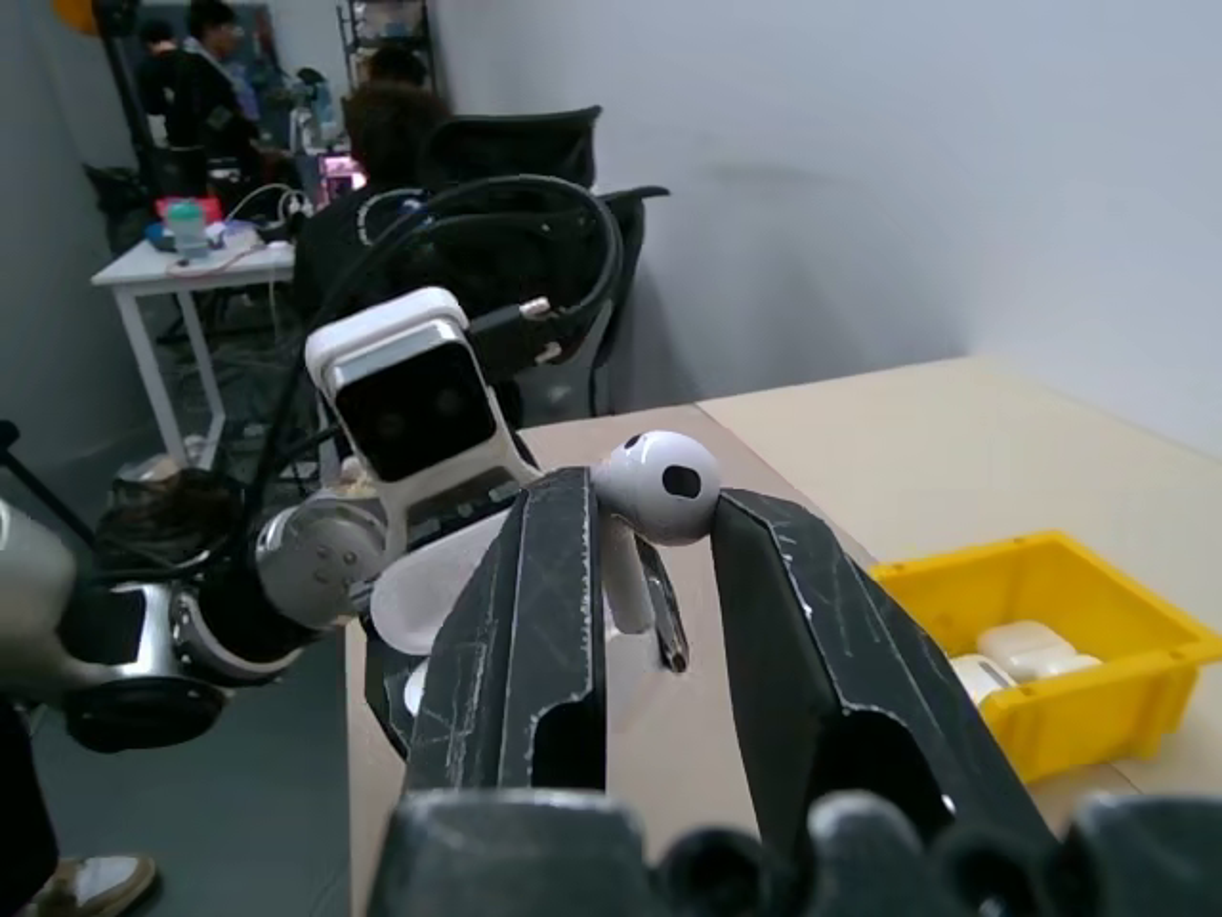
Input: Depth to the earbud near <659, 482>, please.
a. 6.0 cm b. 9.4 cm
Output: b.
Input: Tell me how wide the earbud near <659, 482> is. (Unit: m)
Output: 0.015 m
